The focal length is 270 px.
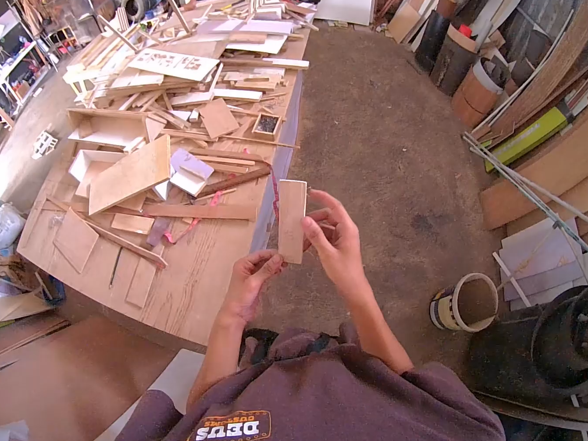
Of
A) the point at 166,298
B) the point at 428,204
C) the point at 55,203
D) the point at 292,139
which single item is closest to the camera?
the point at 166,298

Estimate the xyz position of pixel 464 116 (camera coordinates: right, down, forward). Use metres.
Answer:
(1.596, -0.930, 1.995)

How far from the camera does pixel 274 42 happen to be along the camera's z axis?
3.641 ft

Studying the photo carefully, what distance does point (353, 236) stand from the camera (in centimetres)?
37.5

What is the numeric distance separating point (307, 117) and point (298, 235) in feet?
6.147

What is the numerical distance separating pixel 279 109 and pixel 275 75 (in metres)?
0.215

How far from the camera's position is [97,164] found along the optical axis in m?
0.900

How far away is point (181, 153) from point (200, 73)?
369 millimetres

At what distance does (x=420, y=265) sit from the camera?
1599 mm

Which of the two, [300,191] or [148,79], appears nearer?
[300,191]

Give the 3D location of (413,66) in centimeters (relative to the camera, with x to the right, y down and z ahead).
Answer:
(131.3, -161.8, 233.9)

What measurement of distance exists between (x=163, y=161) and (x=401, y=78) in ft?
8.155

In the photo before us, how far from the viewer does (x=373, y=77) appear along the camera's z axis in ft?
7.596

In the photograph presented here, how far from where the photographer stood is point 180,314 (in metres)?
0.771

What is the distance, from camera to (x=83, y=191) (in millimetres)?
894

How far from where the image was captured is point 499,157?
1.761 m

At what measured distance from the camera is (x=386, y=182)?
1.831m

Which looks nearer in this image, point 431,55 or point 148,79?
point 148,79

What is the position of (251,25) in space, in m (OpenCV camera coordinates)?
(-0.210, -1.047, 1.157)

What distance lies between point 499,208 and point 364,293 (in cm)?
196.2

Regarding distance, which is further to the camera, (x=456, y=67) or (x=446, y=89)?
(x=446, y=89)

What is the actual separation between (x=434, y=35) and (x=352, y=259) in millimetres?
2814

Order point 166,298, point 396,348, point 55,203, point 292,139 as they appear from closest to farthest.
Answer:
point 396,348 < point 166,298 < point 55,203 < point 292,139
